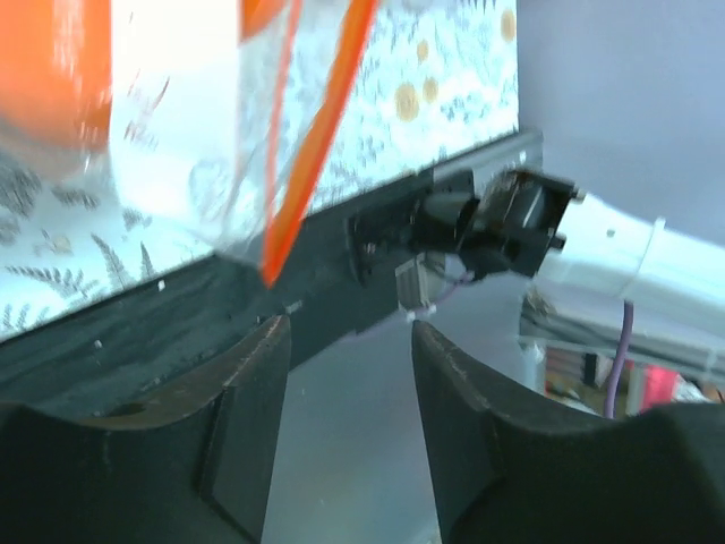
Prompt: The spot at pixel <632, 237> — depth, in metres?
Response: Its depth is about 0.33m.

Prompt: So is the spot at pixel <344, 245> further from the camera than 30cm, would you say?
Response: yes

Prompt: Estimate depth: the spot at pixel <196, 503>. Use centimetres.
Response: Approximately 6cm.

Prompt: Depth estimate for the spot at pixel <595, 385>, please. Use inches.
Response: Somewhere near 40in.

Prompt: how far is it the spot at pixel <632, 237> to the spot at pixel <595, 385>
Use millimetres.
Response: It comes to 803mm.

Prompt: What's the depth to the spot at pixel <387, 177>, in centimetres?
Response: 42cm from the camera.

